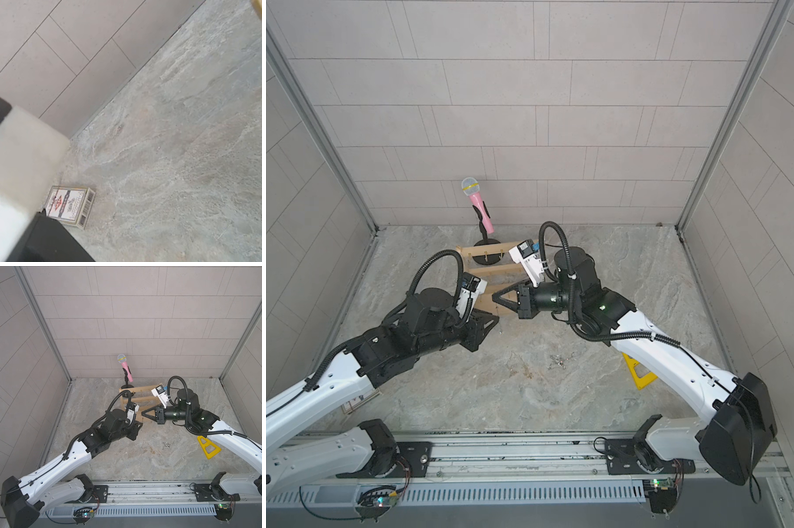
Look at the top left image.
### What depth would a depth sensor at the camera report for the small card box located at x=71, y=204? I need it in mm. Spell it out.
five hundred sixty-three millimetres

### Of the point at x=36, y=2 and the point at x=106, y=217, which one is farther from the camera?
the point at x=36, y=2

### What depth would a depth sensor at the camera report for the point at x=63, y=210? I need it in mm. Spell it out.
five hundred sixty-seven millimetres

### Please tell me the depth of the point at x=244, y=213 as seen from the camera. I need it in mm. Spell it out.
four hundred twenty-six millimetres

